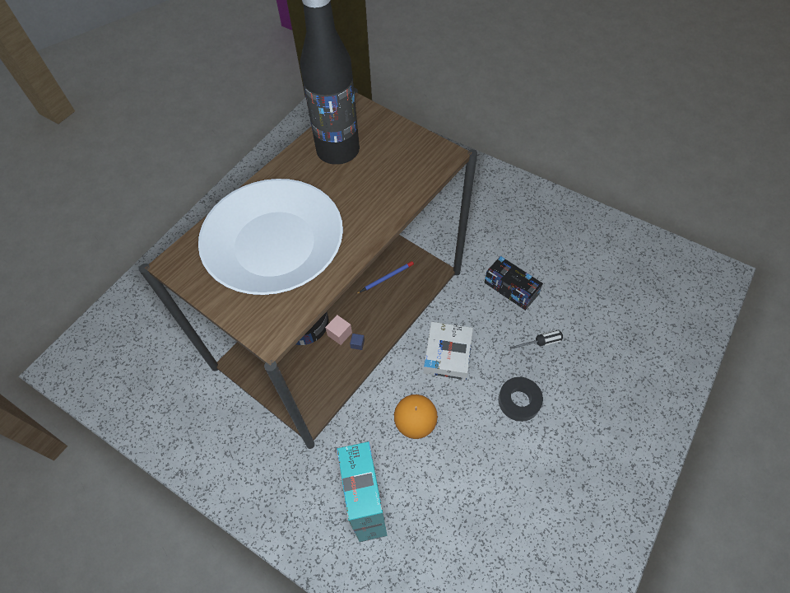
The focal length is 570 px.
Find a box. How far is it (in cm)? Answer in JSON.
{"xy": [513, 282], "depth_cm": 96.9}
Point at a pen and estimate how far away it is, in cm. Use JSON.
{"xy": [387, 277], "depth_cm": 100.9}
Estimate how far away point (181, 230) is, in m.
1.092
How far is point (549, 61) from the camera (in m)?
2.738
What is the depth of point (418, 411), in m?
0.834
